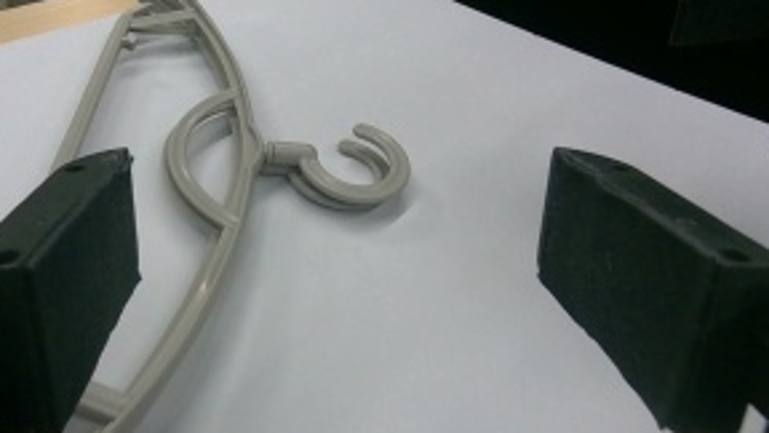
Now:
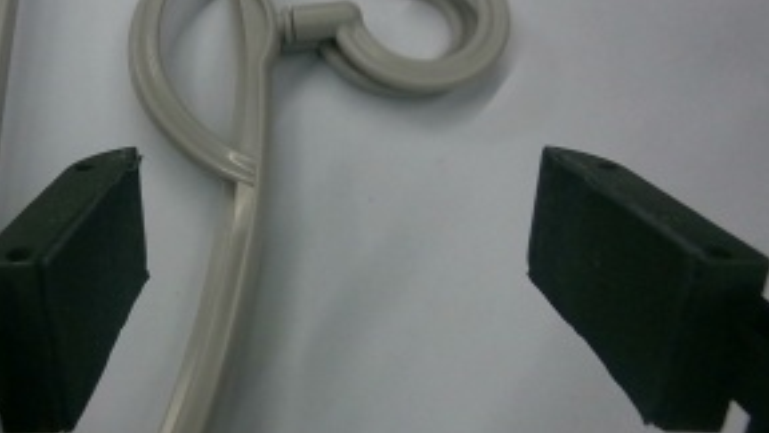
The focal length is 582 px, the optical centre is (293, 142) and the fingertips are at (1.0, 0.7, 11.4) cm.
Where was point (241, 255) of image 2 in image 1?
[219, 266]
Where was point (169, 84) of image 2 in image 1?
[188, 171]
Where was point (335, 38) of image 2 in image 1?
[298, 165]
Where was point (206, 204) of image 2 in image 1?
[197, 248]
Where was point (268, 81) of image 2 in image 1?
[252, 181]
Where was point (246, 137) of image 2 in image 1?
[233, 205]
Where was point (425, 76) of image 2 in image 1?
[355, 192]
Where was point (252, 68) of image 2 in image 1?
[243, 171]
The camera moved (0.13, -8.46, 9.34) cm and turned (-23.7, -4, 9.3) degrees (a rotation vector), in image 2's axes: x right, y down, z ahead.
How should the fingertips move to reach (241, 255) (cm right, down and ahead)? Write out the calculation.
Match in image 1: (219, 266)
Lens distortion: small
With the camera's turn undone = (219, 266) rotated by (23.7, 4, -9.3) degrees = (262, 30)
Shift in y = 30 − 255 = -225 px
Pixels from centre = 30 − 142 = -112 px
Depth = (focal length × move down − pixels from centre × move ahead) ÷ shift = (582 × (-8.46) − (-112) × 9.34) ÷ (-225) = (-4923.72 − (-1046.08)) ÷ (-225) = -3877.64 ÷ (-225) = 17.2 cm
Right of the camera = (x − centre x) × depth ÷ focal length = (241 − 293) × 17.2 ÷ 582 = -1.5 cm
Down from the camera = (y − centre y) × depth ÷ focal length = (255 − 142) × 17.2 ÷ 582 = 3.3 cm
From the fingertips = (right, down, depth) − fingertips = (-1.5, 3.3, 17.2) − (1.0, 0.7, 11.4) = (-2.5, 2.6, 5.8) cm
Between the fingers? no
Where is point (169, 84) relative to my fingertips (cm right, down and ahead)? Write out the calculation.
Match in image 1: (188, 171)
Lens distortion: small
With the camera's turn undone = (188, 171) rotated by (23.7, 4, -9.3) degrees = (211, -63)
Shift in y = -63 − 84 = -147 px
Pixels from centre = -63 − 142 = -205 px
Depth = (focal length × move down − pixels from centre × move ahead) ÷ shift = (582 × (-8.46) − (-205) × 9.34) ÷ (-147) = (-4923.72 − (-1914.7)) ÷ (-147) = -3009.02 ÷ (-147) = 20.5 cm
Right of the camera = (x − centre x) × depth ÷ focal length = (169 − 293) × 20.5 ÷ 582 = -4.4 cm
Down from the camera = (y − centre y) × depth ÷ focal length = (84 − 142) × 20.5 ÷ 582 = -2.0 cm
From the fingertips = (right, down, depth) − fingertips = (-4.4, -2.0, 20.5) − (1.0, 0.7, 11.4) = (-5.4, -2.7, 9.1) cm
Between the fingers? no
